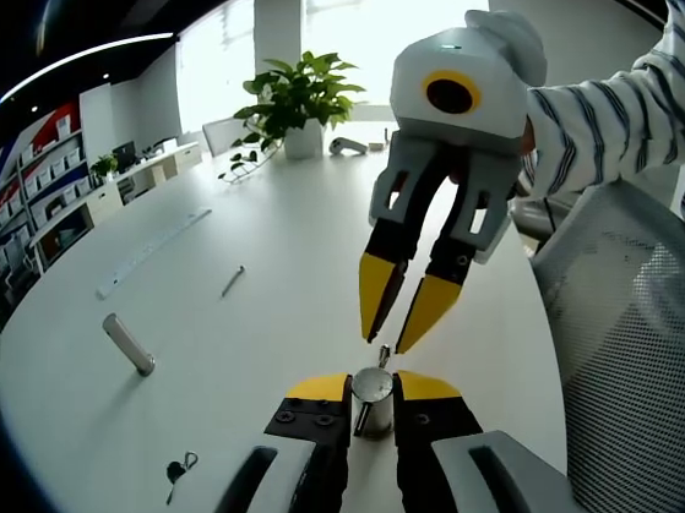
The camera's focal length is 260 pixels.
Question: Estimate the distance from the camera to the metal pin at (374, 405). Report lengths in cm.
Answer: 10.7

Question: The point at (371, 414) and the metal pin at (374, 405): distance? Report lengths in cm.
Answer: 1.2

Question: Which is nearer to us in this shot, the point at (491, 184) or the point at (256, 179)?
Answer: point at (491, 184)

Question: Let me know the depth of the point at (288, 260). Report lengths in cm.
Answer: 31.5

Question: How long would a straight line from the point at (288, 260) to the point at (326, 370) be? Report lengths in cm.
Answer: 16.2

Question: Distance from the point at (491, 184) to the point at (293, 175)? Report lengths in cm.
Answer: 56.8

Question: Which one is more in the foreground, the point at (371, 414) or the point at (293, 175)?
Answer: point at (371, 414)

